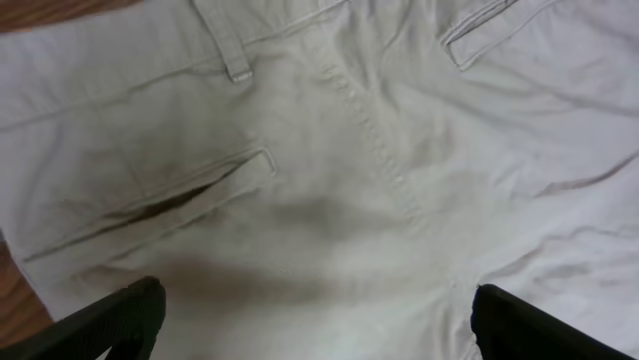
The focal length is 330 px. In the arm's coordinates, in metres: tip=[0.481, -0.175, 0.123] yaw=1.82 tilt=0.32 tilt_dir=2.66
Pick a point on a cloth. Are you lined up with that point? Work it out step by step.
Cloth: pixel (371, 174)
Spot straight below the gripper: (278, 191)
Offset right in the image ≈ 0.065 m
Offset up in the image ≈ 0.009 m
Image right, in the arm's axes = (cos(yaw), sin(yaw)) = (cos(1.82), sin(1.82)) = (-0.247, 0.969)
Image up, in the arm's axes = (-sin(yaw), cos(yaw)) = (-0.969, -0.247)
Move = offset right × image right + offset up × image up = 0.065 × (-0.247, 0.969) + 0.009 × (-0.969, -0.247) = (-0.025, 0.061) m
Target = tip + move = (0.481, -0.175) + (-0.025, 0.061) = (0.456, -0.114) m
Length of the move = √((-0.025)² + 0.061²) = 0.066 m
Lined up (within 0.02 m)? 0.066 ≥ 0.02, so no
